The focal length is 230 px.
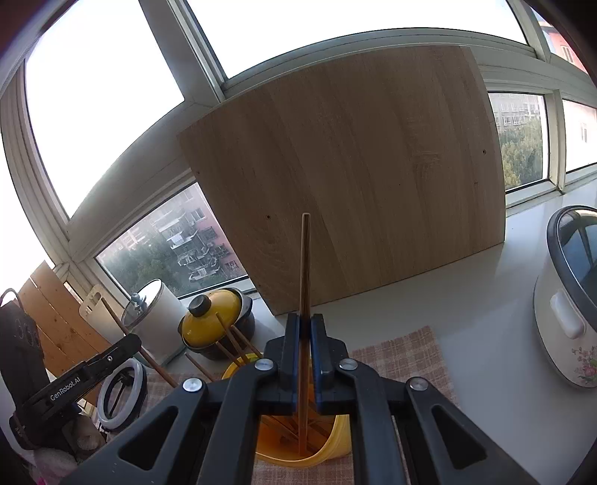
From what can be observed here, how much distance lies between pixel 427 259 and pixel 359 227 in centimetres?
15.8

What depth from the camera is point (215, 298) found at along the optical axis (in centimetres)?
44.3

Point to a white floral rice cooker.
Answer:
(566, 298)

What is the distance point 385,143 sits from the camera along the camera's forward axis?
30.0 centimetres

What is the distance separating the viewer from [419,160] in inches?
12.09

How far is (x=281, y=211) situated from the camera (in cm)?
36.9

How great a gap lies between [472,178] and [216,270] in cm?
63.9

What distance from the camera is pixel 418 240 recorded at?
0.377 meters

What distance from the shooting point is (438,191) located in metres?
0.328

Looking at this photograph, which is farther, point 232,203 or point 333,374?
point 232,203

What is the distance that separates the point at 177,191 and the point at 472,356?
626 millimetres

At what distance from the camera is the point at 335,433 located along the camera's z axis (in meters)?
0.146

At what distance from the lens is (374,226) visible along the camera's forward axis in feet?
1.216

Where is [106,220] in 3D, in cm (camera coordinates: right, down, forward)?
(-49.6, -10.0, 42.5)

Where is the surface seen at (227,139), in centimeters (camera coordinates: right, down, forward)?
(-11.5, -18.8, 31.2)

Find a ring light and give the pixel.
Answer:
(119, 391)

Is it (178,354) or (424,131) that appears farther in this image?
(178,354)

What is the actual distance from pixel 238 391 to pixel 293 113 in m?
0.342

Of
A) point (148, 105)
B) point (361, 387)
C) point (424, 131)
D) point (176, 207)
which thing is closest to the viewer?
point (361, 387)
